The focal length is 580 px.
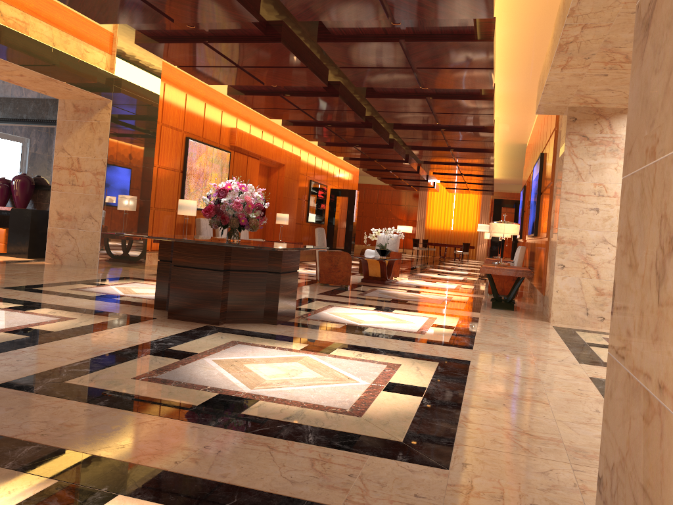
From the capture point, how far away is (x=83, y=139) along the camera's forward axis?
9.57m

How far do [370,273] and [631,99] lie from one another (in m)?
9.28

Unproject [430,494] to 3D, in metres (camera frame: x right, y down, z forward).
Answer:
(0.34, 0.97, 2.13)

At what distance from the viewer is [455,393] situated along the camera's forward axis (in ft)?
11.7

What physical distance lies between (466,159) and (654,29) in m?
15.3

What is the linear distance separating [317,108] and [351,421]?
9.14m

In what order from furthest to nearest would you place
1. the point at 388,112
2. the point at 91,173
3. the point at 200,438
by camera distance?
the point at 388,112 → the point at 91,173 → the point at 200,438

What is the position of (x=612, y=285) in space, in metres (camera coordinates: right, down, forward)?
(3.39, 0.69, 7.16)

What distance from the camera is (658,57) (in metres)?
1.65

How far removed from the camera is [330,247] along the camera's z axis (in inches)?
852

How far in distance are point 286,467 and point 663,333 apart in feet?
4.84

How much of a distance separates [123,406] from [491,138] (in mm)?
11512

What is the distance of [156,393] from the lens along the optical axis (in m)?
3.07

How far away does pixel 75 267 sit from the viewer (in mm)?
9375

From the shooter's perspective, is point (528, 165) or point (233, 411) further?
point (528, 165)

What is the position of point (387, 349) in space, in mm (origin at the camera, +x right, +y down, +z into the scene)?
(417, 985, 4769)

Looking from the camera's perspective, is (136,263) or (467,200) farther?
(467,200)

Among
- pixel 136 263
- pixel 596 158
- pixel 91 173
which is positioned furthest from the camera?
pixel 136 263

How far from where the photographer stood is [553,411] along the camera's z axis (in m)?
3.36

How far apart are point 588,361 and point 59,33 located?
26.3ft

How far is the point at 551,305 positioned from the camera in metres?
7.40

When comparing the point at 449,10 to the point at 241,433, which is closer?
the point at 241,433

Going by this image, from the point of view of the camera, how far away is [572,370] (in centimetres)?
454
